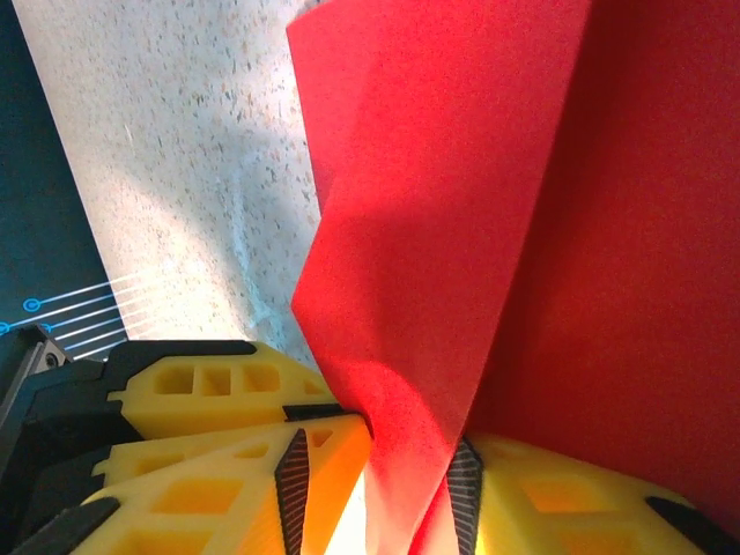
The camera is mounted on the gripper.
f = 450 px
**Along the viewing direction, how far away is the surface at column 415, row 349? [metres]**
0.090 metres

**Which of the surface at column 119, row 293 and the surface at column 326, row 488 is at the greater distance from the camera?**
the surface at column 119, row 293

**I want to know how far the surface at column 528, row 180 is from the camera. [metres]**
0.062 metres

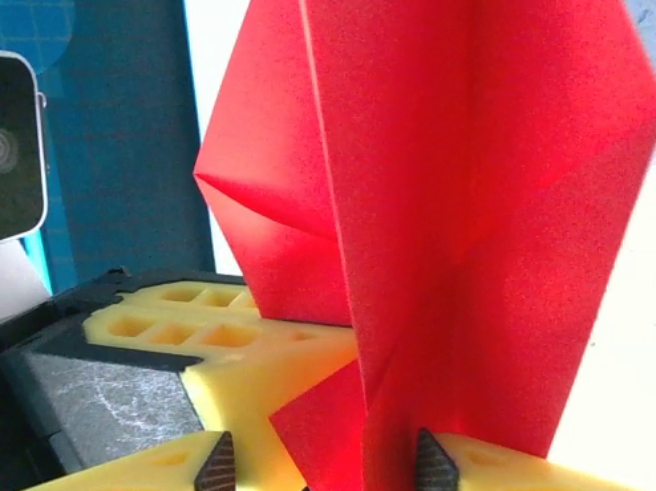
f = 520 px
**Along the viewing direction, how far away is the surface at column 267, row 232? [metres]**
0.104 metres

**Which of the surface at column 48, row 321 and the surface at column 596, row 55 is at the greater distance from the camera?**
the surface at column 48, row 321

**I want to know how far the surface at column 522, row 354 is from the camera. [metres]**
0.085 metres

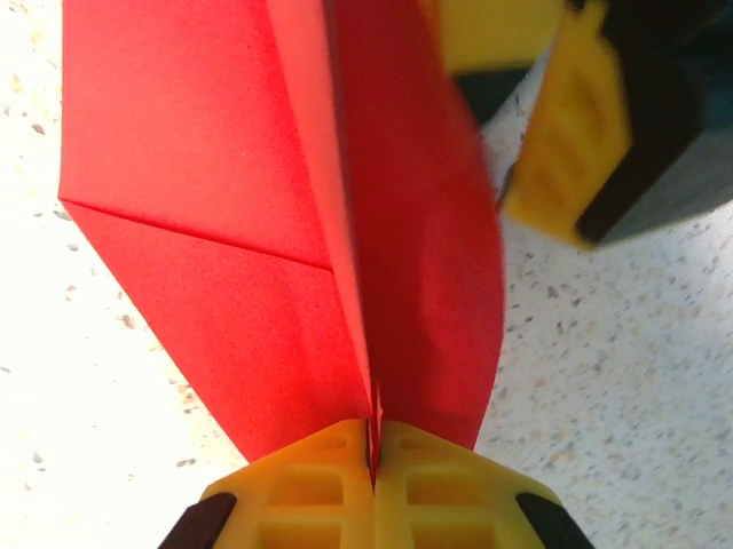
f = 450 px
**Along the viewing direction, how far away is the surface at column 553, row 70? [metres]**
0.069 metres

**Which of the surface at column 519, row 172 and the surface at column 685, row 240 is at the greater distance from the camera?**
the surface at column 685, row 240

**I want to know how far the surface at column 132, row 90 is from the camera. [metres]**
0.105 metres

